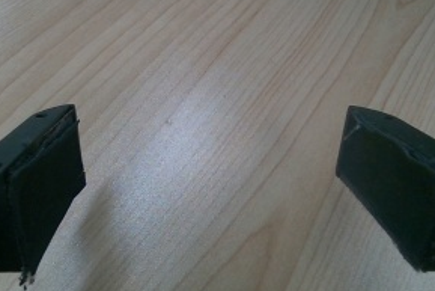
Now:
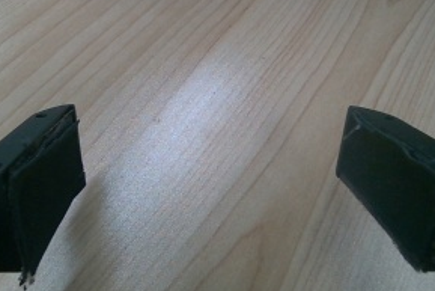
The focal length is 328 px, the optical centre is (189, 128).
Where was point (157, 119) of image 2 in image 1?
[169, 121]
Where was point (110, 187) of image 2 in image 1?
[125, 186]
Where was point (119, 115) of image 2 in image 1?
[133, 117]
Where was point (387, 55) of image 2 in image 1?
[395, 58]
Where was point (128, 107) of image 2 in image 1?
[142, 110]
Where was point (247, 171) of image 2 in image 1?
[256, 171]
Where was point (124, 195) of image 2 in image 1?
[137, 194]
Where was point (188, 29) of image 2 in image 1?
[200, 34]
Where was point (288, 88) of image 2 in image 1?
[296, 91]
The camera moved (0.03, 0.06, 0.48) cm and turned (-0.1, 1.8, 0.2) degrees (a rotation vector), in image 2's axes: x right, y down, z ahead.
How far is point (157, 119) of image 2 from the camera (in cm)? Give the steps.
In image 1: (169, 121)
Lens distortion: small
Corrected for the turn = (169, 121) rotated by (0.1, -1.8, -0.2) degrees = (159, 120)
Shift in x = 159 − 157 = 2 px, too small to triangulate
Depth ≈ 12.8 cm
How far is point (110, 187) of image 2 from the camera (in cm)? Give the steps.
In image 1: (125, 186)
Lens distortion: small
Corrected for the turn = (125, 186) rotated by (0.1, -1.8, -0.2) degrees = (114, 186)
Shift in x = 114 − 110 = 4 px, too small to triangulate
Depth ≈ 11.4 cm
